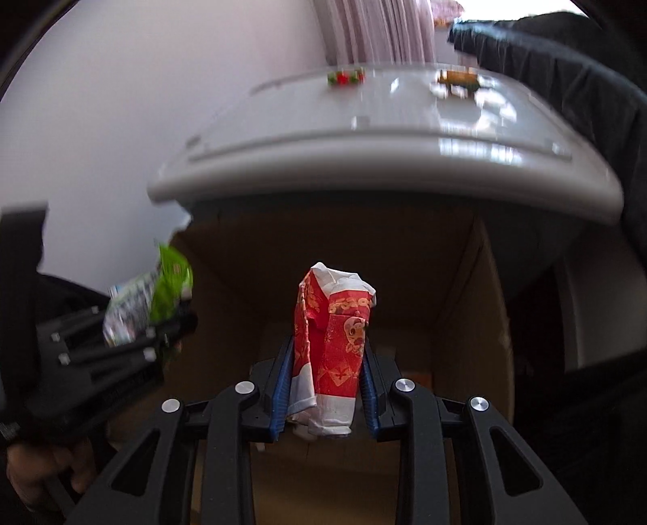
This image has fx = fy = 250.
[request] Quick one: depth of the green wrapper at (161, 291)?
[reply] 149 mm
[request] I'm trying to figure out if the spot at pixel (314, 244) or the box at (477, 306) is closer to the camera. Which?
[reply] the box at (477, 306)
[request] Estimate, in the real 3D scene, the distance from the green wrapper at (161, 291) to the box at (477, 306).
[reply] 255 mm
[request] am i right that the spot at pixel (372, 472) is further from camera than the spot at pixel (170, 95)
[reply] no
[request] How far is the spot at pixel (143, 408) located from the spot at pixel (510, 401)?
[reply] 355 mm
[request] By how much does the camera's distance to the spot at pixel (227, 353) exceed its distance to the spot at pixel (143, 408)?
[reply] 190 mm
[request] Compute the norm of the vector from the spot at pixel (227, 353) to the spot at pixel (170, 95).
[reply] 737 mm
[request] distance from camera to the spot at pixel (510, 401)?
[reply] 109 mm
